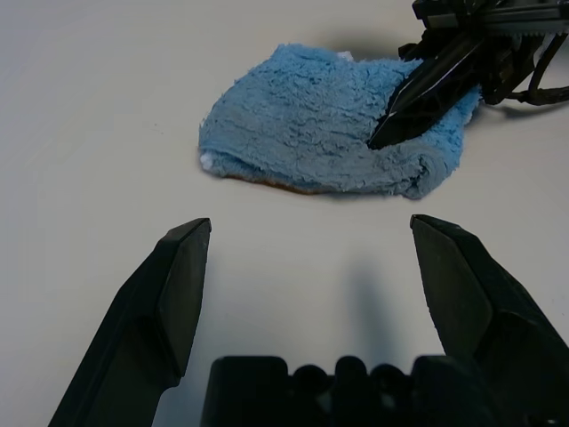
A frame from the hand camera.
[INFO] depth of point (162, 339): 3 in
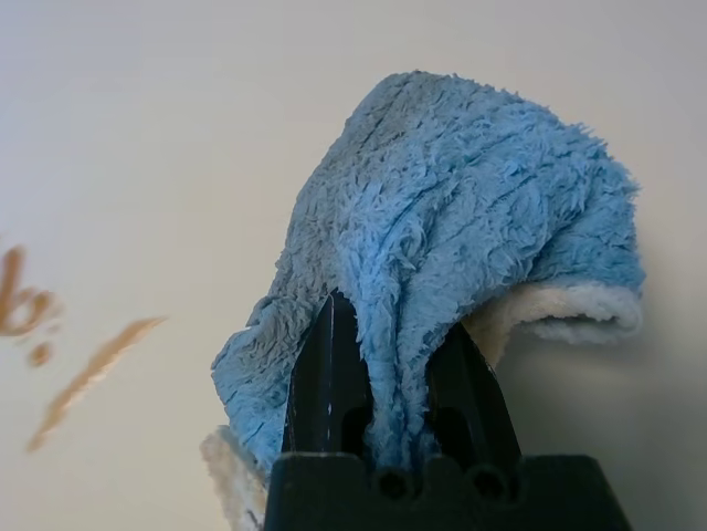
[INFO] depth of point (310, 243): 4 in
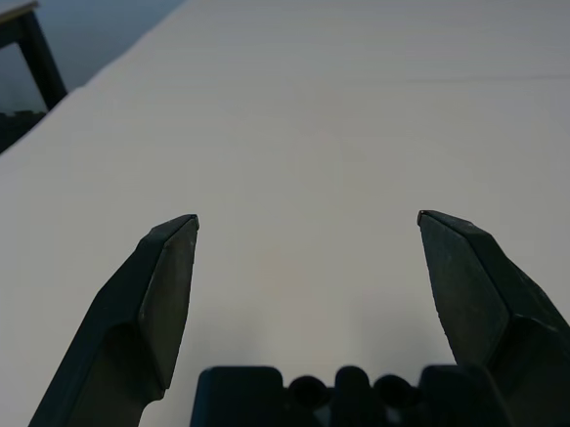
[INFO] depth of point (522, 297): 3 in
